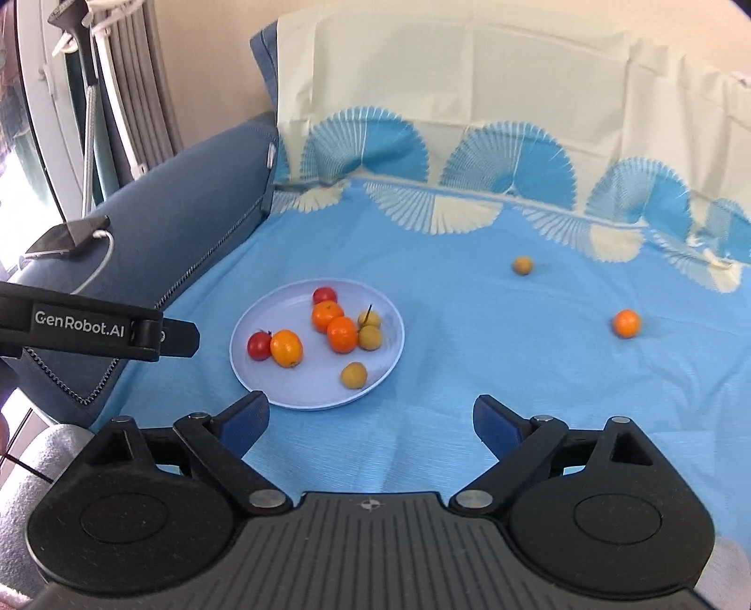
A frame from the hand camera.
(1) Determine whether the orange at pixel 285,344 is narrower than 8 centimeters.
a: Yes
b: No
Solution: a: Yes
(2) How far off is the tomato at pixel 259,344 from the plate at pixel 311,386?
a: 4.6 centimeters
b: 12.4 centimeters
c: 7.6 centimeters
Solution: c: 7.6 centimeters
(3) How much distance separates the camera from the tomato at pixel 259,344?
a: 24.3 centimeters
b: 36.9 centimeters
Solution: b: 36.9 centimeters
